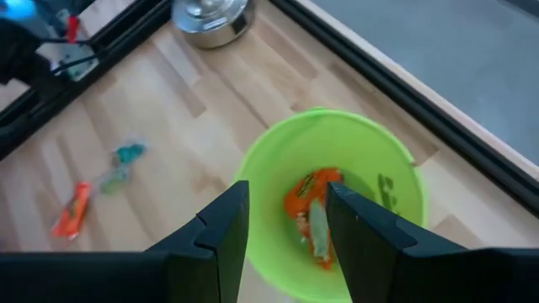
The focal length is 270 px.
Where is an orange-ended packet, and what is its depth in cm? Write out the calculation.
Position in the image: (66, 228)
Edges: (62, 236), (89, 184)
Span in the image = √((89 - 62)² + (236 - 184)²) = 59 px
Actual span ≈ 7.9 cm
Distance = focal length · actual span / span in the image = 270 · 7.9 / 59 = 36.2 cm
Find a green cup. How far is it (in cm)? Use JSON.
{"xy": [326, 138], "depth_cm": 26.5}
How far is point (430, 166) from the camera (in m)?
0.302
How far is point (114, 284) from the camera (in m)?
0.036
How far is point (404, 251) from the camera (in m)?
0.057
